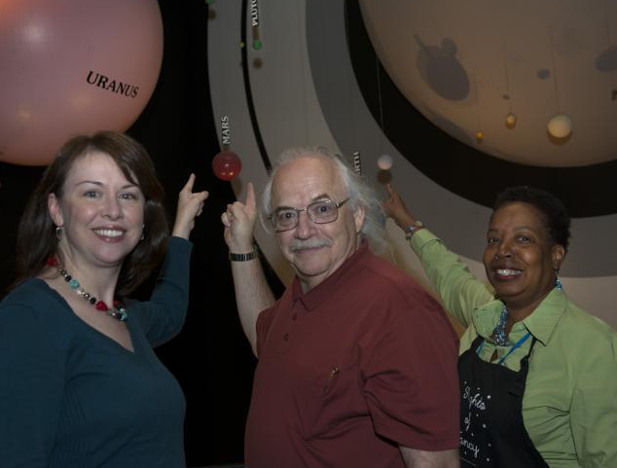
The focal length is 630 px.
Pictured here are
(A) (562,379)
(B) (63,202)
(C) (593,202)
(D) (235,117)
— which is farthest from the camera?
(D) (235,117)

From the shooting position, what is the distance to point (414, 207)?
9.79 ft

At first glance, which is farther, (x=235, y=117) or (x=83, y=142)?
(x=235, y=117)

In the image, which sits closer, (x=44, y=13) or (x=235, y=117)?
(x=44, y=13)

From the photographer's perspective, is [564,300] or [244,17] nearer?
[564,300]

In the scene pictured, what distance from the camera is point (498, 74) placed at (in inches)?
82.7

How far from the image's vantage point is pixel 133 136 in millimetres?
3099

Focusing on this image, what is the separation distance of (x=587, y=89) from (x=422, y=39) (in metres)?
0.57

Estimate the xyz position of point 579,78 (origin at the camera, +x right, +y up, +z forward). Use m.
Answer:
(0.87, 0.50, 2.03)

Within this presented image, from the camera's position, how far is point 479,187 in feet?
9.61

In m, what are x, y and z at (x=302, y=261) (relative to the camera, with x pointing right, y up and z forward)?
(-0.01, -0.06, 1.47)

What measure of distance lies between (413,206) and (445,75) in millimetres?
870

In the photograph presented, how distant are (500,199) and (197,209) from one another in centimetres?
88

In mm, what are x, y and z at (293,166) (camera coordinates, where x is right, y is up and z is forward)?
(-36, 160, 1506)

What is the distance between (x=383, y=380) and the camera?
1.21m

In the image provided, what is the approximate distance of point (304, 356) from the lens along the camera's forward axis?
1.37 meters

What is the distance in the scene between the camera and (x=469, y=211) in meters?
2.93

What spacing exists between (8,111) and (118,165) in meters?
0.93

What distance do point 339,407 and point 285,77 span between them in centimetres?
230

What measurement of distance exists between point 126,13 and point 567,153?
5.43 feet

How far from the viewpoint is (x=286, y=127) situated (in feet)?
10.6

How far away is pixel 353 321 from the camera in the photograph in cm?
131

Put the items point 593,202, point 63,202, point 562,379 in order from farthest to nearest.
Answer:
point 593,202 → point 562,379 → point 63,202
